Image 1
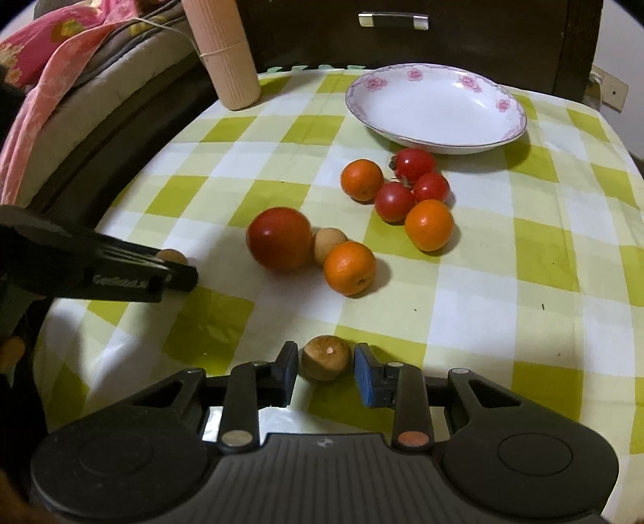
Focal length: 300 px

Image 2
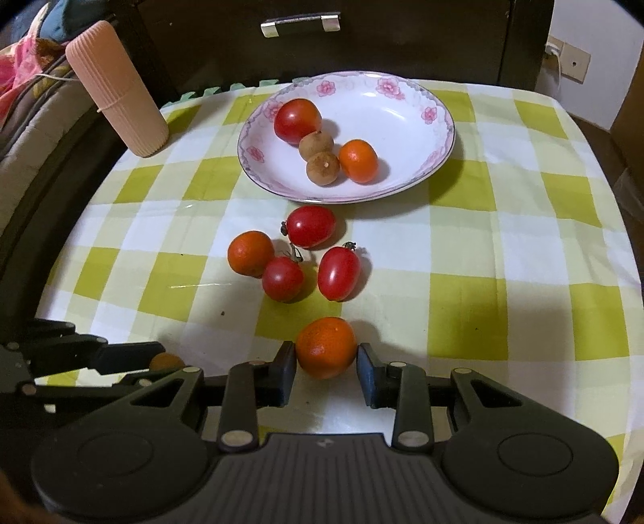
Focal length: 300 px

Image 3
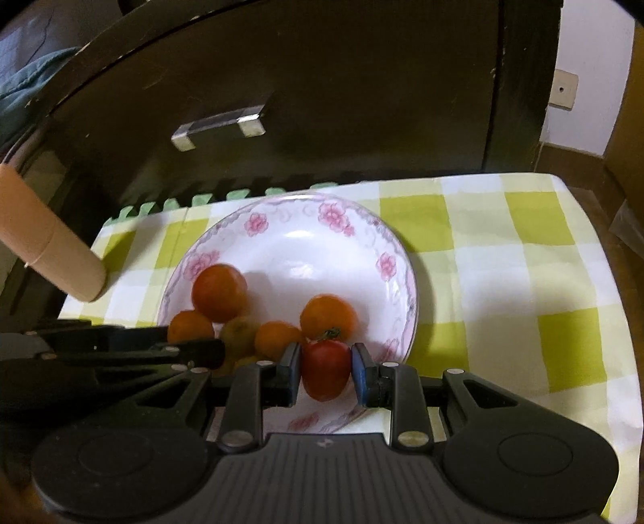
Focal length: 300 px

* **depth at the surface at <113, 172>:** 0.29 metres.
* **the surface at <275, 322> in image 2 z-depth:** 0.20 metres.
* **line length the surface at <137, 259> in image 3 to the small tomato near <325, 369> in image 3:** 0.26 metres.
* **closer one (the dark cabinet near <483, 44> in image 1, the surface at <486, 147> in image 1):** The surface at <486, 147> in image 1.
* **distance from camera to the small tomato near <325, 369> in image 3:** 0.13 metres.
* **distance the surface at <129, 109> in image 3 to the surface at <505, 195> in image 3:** 0.36 metres.
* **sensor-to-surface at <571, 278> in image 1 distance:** 0.16 metres.
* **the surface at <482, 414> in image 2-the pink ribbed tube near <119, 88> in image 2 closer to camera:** The surface at <482, 414> in image 2.
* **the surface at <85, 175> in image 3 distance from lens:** 0.29 metres.
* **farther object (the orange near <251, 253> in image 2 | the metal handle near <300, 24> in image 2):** The metal handle.
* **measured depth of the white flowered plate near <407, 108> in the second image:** 0.24 metres.
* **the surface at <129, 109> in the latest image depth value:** 0.21 metres.
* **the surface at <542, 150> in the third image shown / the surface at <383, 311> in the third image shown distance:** 0.67 metres.
